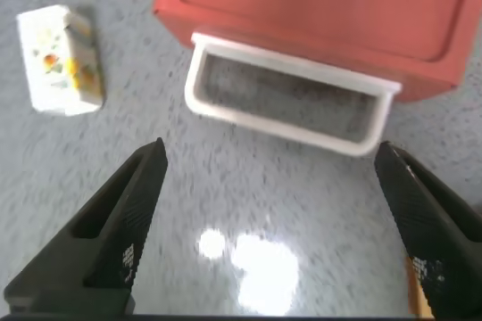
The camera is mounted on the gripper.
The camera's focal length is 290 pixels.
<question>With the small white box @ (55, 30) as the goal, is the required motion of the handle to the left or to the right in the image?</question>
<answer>left</answer>
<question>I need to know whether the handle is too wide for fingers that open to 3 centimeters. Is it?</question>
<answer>yep</answer>
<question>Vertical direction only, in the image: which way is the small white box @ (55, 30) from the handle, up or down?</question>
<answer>up</answer>
